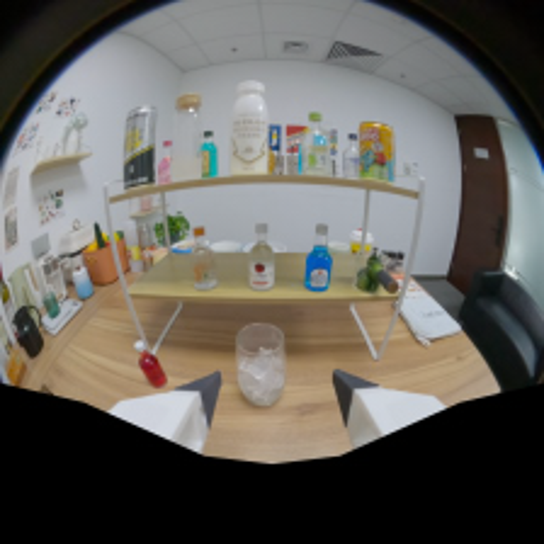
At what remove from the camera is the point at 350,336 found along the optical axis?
45.0cm

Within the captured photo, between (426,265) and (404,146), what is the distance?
1553 millimetres

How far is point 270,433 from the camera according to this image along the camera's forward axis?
0.25 meters

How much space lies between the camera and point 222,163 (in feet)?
6.02

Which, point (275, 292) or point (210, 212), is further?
point (210, 212)

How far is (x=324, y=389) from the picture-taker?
324 mm

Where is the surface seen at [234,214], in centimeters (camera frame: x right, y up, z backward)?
(-37.9, 58.9, -205.5)

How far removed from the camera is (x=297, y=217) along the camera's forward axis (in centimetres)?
206.5

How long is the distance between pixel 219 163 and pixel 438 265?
9.915 feet

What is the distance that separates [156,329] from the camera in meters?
0.46

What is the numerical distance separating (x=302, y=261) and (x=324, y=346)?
18.8 centimetres

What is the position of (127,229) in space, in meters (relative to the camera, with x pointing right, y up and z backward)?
(-0.575, 0.175, -0.688)

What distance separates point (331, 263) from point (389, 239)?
7.390 ft

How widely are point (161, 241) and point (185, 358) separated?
1215mm

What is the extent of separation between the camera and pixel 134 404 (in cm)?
6.5

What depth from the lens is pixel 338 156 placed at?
1.78m

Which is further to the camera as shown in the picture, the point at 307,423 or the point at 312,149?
the point at 307,423

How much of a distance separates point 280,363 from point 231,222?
1986 millimetres

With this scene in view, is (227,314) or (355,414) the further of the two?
(227,314)

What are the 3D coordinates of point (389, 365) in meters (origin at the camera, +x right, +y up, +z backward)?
(0.240, -0.188, -0.356)

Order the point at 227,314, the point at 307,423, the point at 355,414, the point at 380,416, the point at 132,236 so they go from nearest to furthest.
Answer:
the point at 380,416 → the point at 355,414 → the point at 307,423 → the point at 227,314 → the point at 132,236

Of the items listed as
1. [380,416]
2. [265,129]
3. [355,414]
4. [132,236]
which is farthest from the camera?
[132,236]

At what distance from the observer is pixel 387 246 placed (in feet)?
7.16
